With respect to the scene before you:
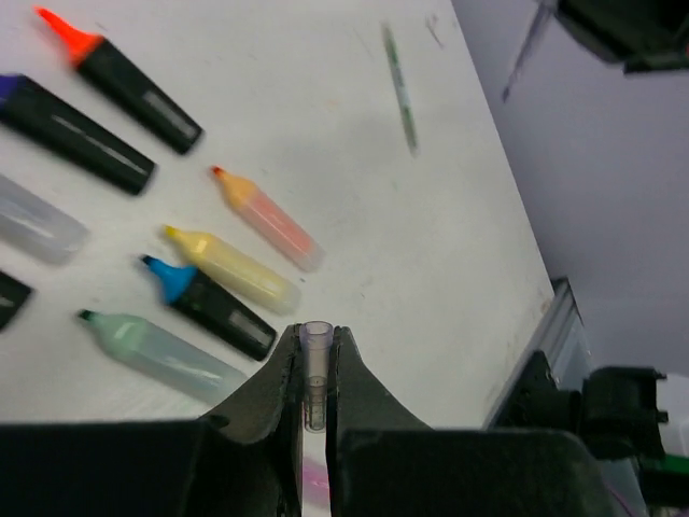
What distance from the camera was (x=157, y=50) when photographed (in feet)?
0.880

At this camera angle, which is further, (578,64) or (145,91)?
(578,64)

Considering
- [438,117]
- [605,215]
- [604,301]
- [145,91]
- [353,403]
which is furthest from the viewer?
[604,301]

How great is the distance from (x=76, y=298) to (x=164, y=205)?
72 millimetres

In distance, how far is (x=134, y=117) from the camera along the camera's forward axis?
249mm

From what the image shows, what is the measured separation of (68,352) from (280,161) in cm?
19.2

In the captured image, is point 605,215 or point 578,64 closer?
point 578,64

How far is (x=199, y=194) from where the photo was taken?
0.892 feet

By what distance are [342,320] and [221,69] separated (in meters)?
0.210

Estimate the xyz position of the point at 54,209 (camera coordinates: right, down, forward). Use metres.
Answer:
(-0.145, -0.026, 0.203)

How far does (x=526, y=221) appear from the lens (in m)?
0.656

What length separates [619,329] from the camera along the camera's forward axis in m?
0.706

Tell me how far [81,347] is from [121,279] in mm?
40

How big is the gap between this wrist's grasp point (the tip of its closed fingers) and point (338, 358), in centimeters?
3.9

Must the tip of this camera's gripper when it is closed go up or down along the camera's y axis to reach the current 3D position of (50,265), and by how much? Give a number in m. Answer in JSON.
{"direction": "up", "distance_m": 0.023}

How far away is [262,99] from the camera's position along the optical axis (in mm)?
323

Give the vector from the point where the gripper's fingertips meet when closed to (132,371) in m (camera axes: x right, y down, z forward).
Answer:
(-0.110, 0.035, 0.077)

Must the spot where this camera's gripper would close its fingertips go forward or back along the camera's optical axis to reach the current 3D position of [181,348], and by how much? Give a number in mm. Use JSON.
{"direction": "forward", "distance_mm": 86}

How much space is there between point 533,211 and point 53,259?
68.6cm

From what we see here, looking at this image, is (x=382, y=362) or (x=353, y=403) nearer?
(x=353, y=403)

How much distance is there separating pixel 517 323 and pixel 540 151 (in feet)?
0.941

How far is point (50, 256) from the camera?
0.203m

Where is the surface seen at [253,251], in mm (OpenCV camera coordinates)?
(-68, -7, 294)

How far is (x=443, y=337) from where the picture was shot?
1.441 ft

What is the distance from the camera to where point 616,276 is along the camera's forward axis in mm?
676

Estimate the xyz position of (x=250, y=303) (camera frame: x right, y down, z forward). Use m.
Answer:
(-0.068, 0.028, 0.283)

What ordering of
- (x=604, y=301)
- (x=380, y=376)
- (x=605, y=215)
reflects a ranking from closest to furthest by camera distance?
(x=380, y=376) < (x=605, y=215) < (x=604, y=301)
